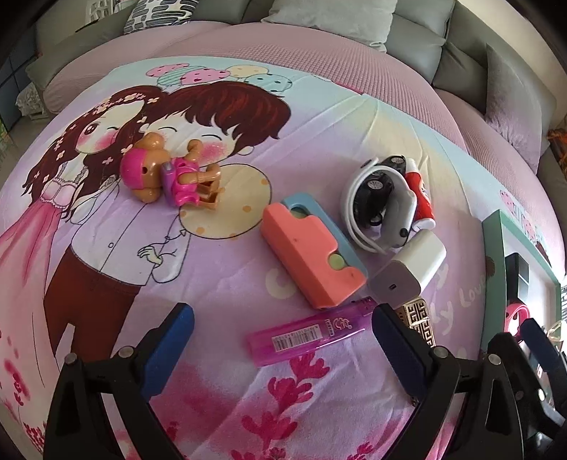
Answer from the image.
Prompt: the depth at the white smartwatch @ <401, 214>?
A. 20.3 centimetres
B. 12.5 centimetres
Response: B

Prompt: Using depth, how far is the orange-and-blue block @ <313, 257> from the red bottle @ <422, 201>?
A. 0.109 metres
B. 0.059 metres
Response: A

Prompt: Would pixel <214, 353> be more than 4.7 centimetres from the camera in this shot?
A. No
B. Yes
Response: B

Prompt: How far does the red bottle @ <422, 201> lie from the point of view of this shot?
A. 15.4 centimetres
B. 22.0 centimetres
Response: A

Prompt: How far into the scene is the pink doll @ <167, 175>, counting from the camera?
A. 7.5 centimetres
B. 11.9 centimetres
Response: B

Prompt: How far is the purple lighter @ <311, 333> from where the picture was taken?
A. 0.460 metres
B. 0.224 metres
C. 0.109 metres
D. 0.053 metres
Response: C

